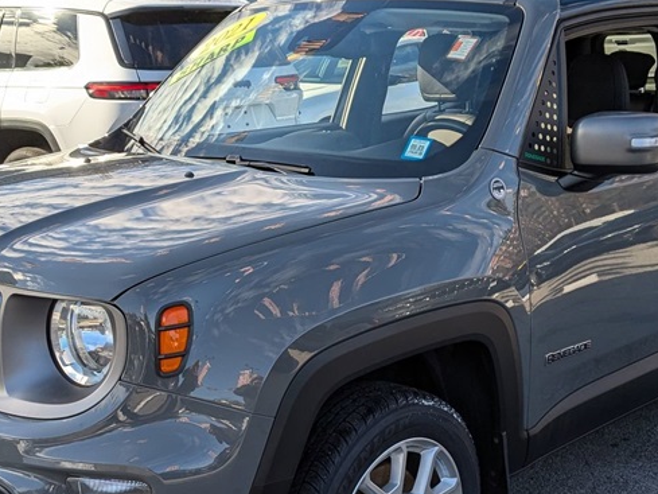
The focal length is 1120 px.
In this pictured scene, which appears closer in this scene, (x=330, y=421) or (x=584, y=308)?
(x=330, y=421)

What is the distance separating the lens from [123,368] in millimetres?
2513

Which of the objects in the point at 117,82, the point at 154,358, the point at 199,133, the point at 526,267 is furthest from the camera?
the point at 117,82

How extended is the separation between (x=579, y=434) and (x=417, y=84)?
1253 mm

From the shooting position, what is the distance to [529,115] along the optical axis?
340 cm

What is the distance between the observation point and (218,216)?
2919 mm

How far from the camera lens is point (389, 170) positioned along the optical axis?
3.29 metres

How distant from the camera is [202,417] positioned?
8.24ft

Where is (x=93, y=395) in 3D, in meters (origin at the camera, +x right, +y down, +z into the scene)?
(-0.53, 0.34, 2.54)

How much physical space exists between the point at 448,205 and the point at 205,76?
149 cm

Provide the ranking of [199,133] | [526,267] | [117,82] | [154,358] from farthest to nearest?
[117,82] → [199,133] → [526,267] → [154,358]

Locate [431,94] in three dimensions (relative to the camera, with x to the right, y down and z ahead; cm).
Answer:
(32, -48, 355)

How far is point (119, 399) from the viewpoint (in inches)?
98.4

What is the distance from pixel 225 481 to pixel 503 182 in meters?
1.26

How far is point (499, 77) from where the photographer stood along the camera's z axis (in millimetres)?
3441

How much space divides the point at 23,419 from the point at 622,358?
6.73 ft

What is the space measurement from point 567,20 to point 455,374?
1.20 meters

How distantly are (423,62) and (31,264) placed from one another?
1551 millimetres

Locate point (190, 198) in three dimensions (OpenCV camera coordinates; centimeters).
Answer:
(-38, -13, 311)

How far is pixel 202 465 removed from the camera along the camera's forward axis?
2496 mm

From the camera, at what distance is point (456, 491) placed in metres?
3.15

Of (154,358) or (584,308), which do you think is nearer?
(154,358)

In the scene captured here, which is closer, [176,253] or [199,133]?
[176,253]
